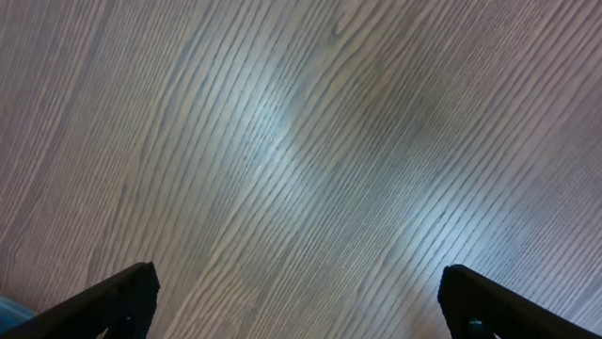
**Question:** What's the camera depth reading for point (93, 94) in m? Roughly is fine. Leave out the unit.
**Answer:** 0.32

**Question:** What is the depth value of point (52, 208) in m? Roughly is fine. Leave out the unit.
**Answer:** 0.35

**Question:** From where this photo was taken, how far away is point (237, 94) in m? Roughly is fine. Leave out the unit.
**Answer:** 0.31

**Question:** How far into the scene is point (359, 243), counting from the camera in m? Roughly is fine. Leave out the unit.
**Answer:** 0.33

